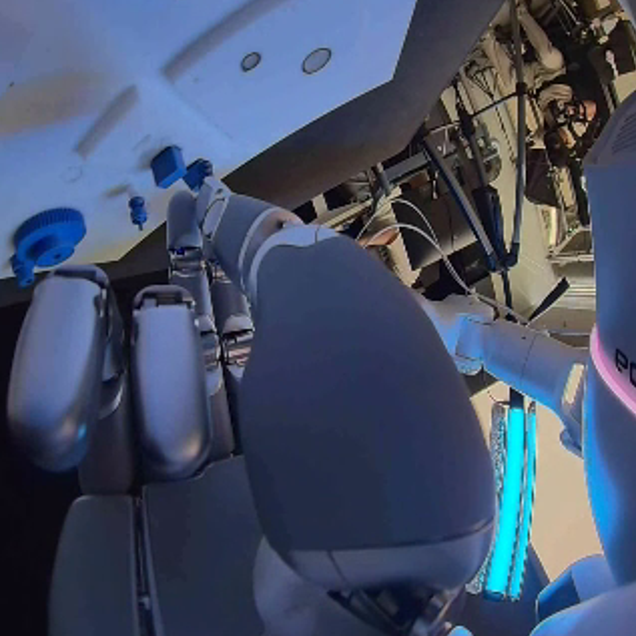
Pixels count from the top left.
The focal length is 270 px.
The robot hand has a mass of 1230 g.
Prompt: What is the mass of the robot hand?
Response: 1230 g

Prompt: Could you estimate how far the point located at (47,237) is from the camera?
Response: I'd estimate 130 mm.

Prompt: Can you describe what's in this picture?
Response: A grey robotic hand reaches towards small blue parts on a pale surface, with a glowing light strip and cluttered equipment in the background.

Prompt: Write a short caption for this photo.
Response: Robot hand near small blue parts

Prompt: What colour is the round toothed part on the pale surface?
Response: The round toothed part is blue.

